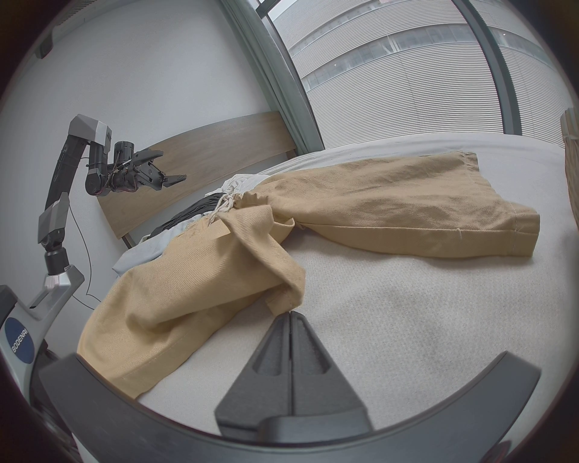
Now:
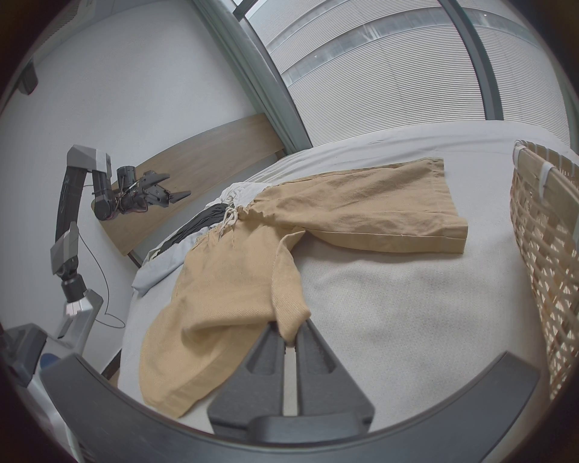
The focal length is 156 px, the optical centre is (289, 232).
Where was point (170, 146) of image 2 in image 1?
[179, 133]
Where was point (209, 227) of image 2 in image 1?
[202, 214]
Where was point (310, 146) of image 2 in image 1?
[323, 148]
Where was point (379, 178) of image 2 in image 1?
[405, 163]
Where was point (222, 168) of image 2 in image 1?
[229, 161]
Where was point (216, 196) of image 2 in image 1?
[217, 187]
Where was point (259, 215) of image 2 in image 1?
[253, 198]
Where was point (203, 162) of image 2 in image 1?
[210, 152]
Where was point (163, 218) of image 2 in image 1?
[162, 205]
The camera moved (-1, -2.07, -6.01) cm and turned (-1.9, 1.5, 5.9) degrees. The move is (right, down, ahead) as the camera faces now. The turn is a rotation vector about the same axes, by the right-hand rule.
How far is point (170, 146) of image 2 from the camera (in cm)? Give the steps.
In image 1: (179, 133)
Lens distortion: too large to triangulate
Depth by eye: about 81.2 cm
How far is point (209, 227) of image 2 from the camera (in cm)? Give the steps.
In image 1: (202, 214)
Lens distortion: too large to triangulate
Depth by eye: about 44.8 cm
